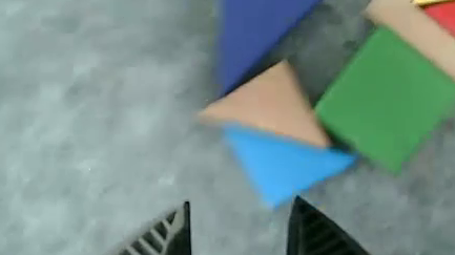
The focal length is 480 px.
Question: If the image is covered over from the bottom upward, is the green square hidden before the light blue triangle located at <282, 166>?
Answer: No.

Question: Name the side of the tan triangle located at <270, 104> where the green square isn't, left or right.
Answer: Left.

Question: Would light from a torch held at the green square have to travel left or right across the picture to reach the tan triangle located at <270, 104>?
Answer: Left.

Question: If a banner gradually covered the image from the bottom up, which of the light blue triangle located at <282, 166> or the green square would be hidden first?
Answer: The light blue triangle.

